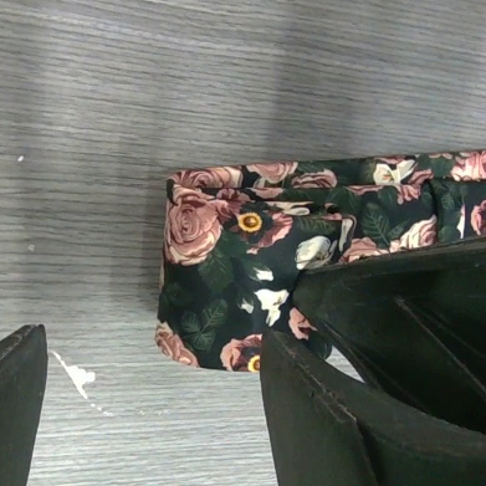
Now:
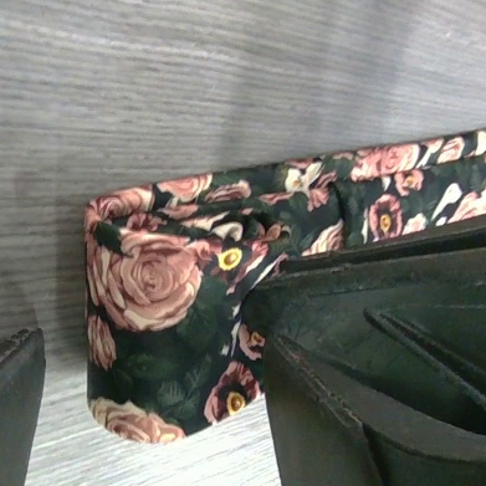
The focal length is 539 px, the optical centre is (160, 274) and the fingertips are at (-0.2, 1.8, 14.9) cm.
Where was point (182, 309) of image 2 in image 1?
[203, 252]
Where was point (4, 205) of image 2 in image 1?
[112, 161]
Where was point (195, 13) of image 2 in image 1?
[274, 19]
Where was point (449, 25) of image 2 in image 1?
out of view
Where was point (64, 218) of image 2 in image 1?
[155, 176]
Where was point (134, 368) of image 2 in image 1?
[170, 294]
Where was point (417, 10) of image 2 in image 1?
out of view
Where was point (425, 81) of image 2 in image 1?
out of view
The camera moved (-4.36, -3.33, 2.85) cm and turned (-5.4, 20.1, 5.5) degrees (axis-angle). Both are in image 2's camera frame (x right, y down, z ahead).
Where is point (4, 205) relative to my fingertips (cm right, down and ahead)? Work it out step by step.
In image 1: (112, 161)
Lens distortion: small
Corrected for the turn = (112, 161) rotated by (5.4, -20.1, -5.5) degrees = (-113, 107)
Shift in x = -113 − 4 = -117 px
Pixels from centre = -113 − 160 = -273 px
Depth = (focal length × move right − pixels from centre × move ahead) ÷ shift = (539 × (-4.36) − (-273) × 2.85) ÷ (-117) = (-2350.04 − (-778.05)) ÷ (-117) = -1571.99 ÷ (-117) = 13.4 cm
Right of the camera = (x − centre x) × depth ÷ focal length = (4 − 160) × 13.4 ÷ 539 = -3.9 cm
Down from the camera = (y − centre y) × depth ÷ focal length = (205 − 274) × 13.4 ÷ 539 = -1.7 cm
From the fingertips = (right, down, depth) − fingertips = (-3.9, -1.7, 13.4) − (-0.2, 1.8, 14.9) = (-3.7, -3.5, -1.5) cm
Between the fingers? no
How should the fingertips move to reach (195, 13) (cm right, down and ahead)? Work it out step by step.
In image 1: (274, 19)
Lens distortion: small
Corrected for the turn = (274, 19) rotated by (5.4, -20.1, -5.5) degrees = (55, -46)
Shift in x = 55 − 195 = -140 px
Pixels from centre = 55 − 160 = -105 px
Depth = (focal length × move right − pixels from centre × move ahead) ÷ shift = (539 × (-4.36) − (-105) × 2.85) ÷ (-140) = (-2350.04 − (-299.25)) ÷ (-140) = -2050.79 ÷ (-140) = 14.6 cm
Right of the camera = (x − centre x) × depth ÷ focal length = (195 − 160) × 14.6 ÷ 539 = 0.9 cm
Down from the camera = (y − centre y) × depth ÷ focal length = (13 − 274) × 14.6 ÷ 539 = -7.1 cm
From the fingertips = (right, down, depth) − fingertips = (0.9, -7.1, 14.6) − (-0.2, 1.8, 14.9) = (1.1, -8.9, -0.3) cm
Between the fingers? no
